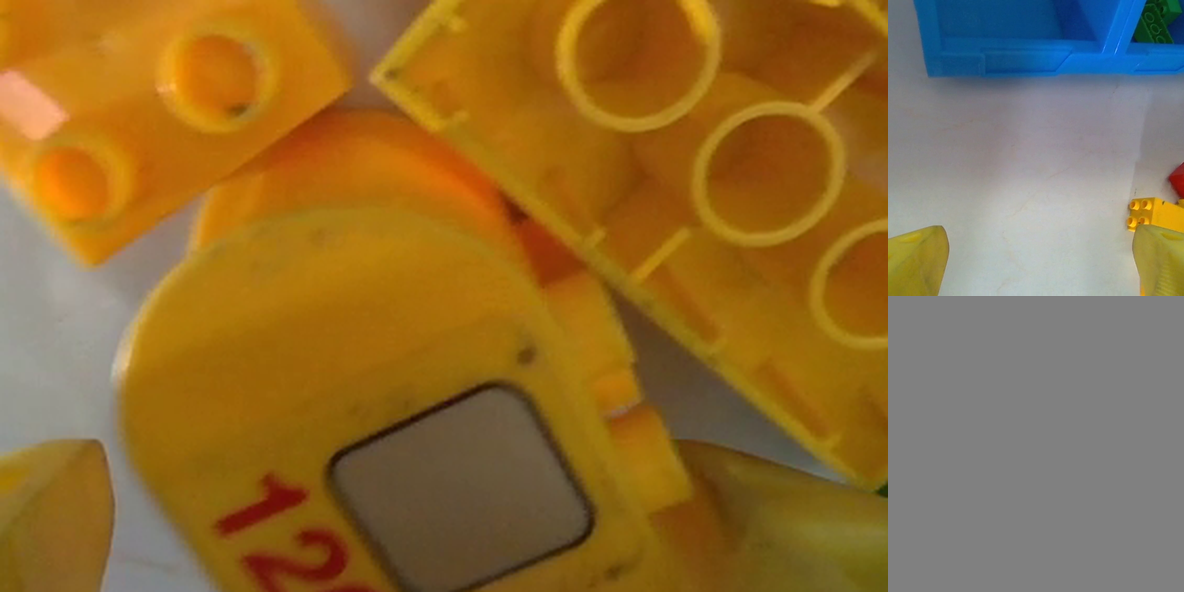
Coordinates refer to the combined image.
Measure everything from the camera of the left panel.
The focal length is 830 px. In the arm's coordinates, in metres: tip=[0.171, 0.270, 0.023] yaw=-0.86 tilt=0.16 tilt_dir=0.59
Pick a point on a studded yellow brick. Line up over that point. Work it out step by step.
Studded yellow brick: at (93, 11)
Spot straight below the gripper: (384, 482)
Gap right in the picture ≈ -0.025 m
Gap up in the picture ≈ 0.055 m
Picture right, in the arm's axes = (cos(yaw), sin(yaw)) = (cos(-0.86), sin(-0.86)) = (0.652, -0.758)
Picture up, in the arm's axes = (-sin(yaw), cos(yaw)) = (0.758, 0.652)
Move = gap right * picture right + gap up * picture up = -0.025 * (0.652, -0.758) + 0.055 * (0.758, 0.652) = (0.025, 0.055) m
New position = tip + move = (0.171, 0.270) + (0.025, 0.055) = (0.196, 0.325) m
Distance to move = sqrt(0.025^2 + 0.055^2) = 0.060 m
Lined up to begin with (within 0.02 m)? 0.060 >= 0.02, so no
